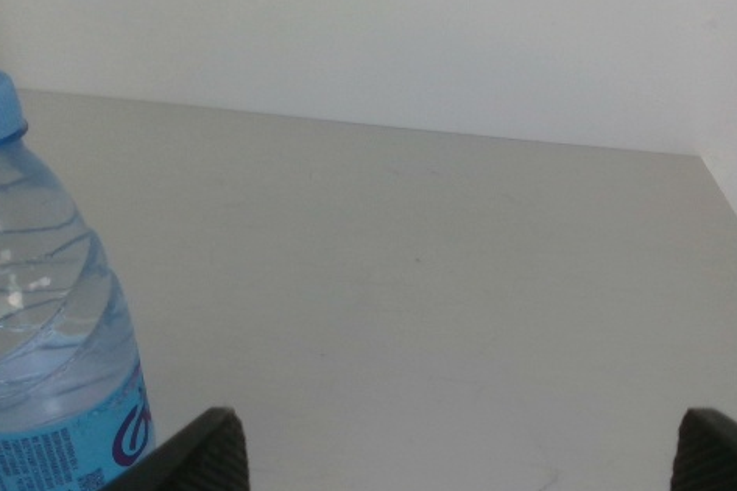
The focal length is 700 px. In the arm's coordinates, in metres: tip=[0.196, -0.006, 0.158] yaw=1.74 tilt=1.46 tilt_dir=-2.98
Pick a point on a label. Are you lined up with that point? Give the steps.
Label: pixel (33, 469)
Spot straight below the gripper: below the image
Gap right in the image ≈ -0.127 m
Gap up in the image ≈ 0.080 m
Image right, in the arm's axes = (cos(yaw), sin(yaw)) = (cos(1.74), sin(1.74)) = (-0.168, 0.986)
Image up, in the arm's axes = (-sin(yaw), cos(yaw)) = (-0.986, -0.168)
Move = gap right * image right + gap up * image up = -0.127 * (-0.168, 0.986) + 0.080 * (-0.986, -0.168) = (-0.058, -0.139) m
New position = tip + move = (0.196, -0.006) + (-0.058, -0.139) = (0.138, -0.145) m
Length of the move = sqrt((-0.058)^2 + (-0.139)^2) = 0.151 m
Lined up (within 0.02 m)? 0.151 >= 0.02, so no
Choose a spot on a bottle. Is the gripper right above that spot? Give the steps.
Bottle: pixel (38, 392)
Spot straight below the gripper: below the image
Gap right in the image ≈ -0.120 m
Gap up in the image ≈ 0.080 m
Image right, in the arm's axes = (cos(yaw), sin(yaw)) = (cos(1.74), sin(1.74)) = (-0.168, 0.986)
Image up, in the arm's axes = (-sin(yaw), cos(yaw)) = (-0.986, -0.168)
Move = gap right * image right + gap up * image up = -0.120 * (-0.168, 0.986) + 0.080 * (-0.986, -0.168) = (-0.059, -0.132) m
New position = tip + move = (0.196, -0.006) + (-0.059, -0.132) = (0.137, -0.138) m
Length of the move = sqrt((-0.059)^2 + (-0.132)^2) = 0.145 m
Lined up (within 0.02 m)? 0.145 >= 0.02, so no
